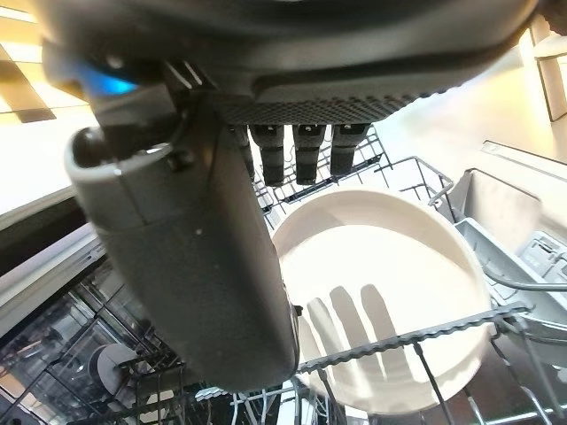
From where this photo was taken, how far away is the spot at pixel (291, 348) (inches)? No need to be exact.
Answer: 4in
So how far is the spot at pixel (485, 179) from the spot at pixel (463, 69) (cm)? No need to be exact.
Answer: 48cm
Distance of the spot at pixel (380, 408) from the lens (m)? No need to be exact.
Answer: 0.23m
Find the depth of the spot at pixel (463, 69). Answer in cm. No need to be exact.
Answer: 5cm
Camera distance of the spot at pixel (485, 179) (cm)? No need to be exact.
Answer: 43cm
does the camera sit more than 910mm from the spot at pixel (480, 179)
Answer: no
